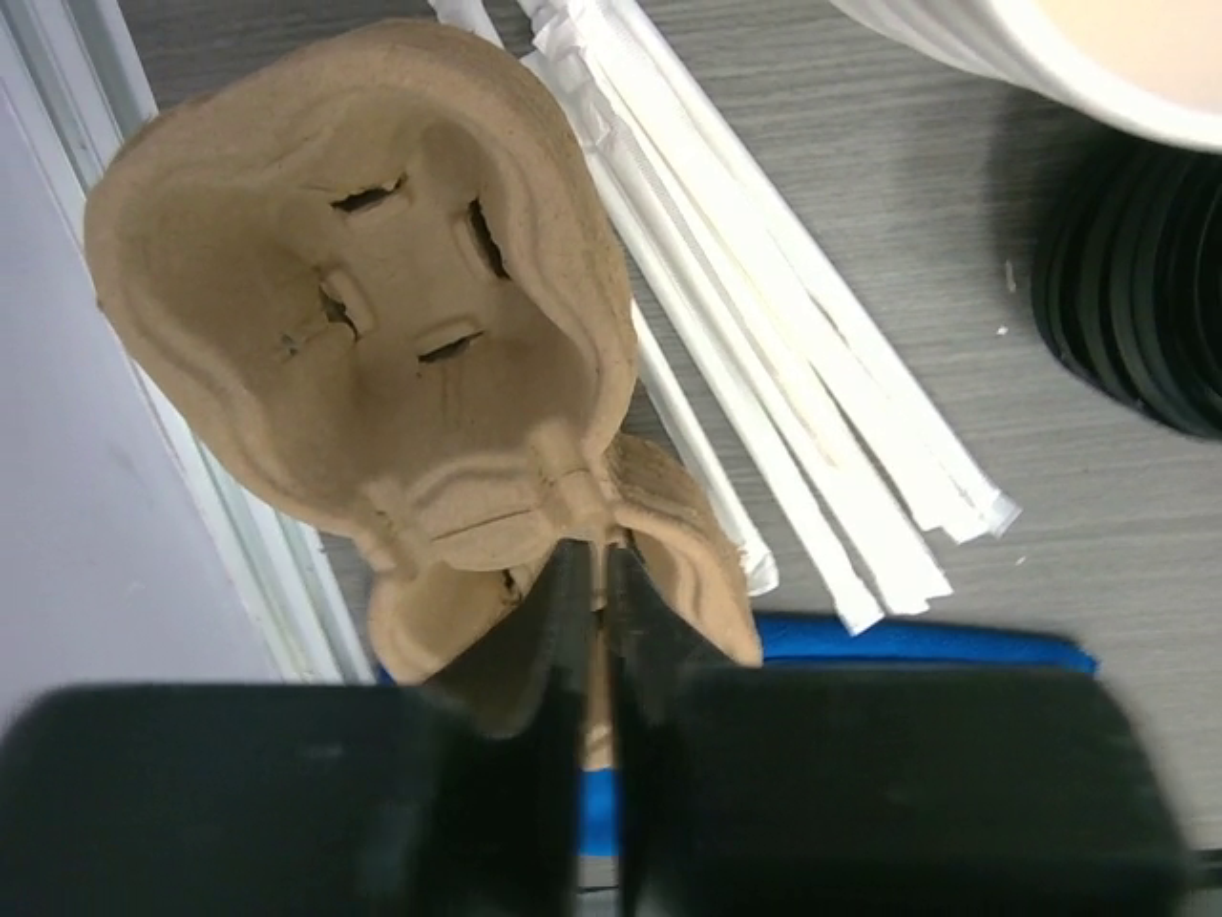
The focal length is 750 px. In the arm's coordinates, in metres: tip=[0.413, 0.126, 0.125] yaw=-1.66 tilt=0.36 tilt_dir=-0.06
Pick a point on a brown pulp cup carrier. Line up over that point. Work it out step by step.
Brown pulp cup carrier: at (354, 253)
Spot straight below the gripper: (598, 455)
Gap right in the image ~ -0.062 m
Gap up in the image ~ 0.042 m
Image right, in the arm's axes = (cos(yaw), sin(yaw)) = (cos(-1.66), sin(-1.66)) = (-0.089, -0.996)
Image up, in the arm's axes = (-sin(yaw), cos(yaw)) = (0.996, -0.089)
Move = gap right * image right + gap up * image up = -0.062 * (-0.089, -0.996) + 0.042 * (0.996, -0.089) = (0.047, 0.058) m
New position = tip + move = (0.413, 0.126) + (0.047, 0.058) = (0.460, 0.184) m
Distance to move = sqrt(0.047**2 + 0.058**2) = 0.075 m
Lined up before the move (within 0.02 m)? 0.075 >= 0.02, so no
